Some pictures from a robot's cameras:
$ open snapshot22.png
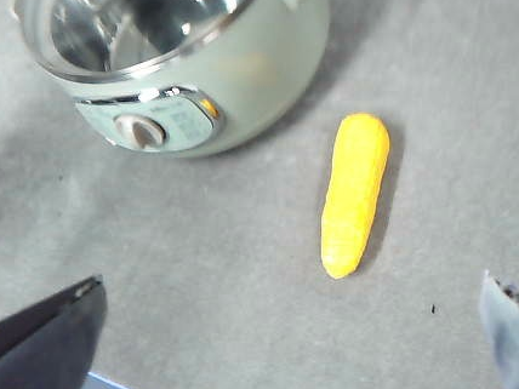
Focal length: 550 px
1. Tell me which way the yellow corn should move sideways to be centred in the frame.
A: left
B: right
A
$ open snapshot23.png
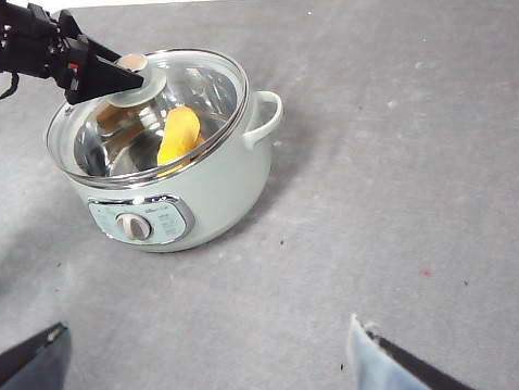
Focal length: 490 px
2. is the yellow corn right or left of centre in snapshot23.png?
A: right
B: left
B
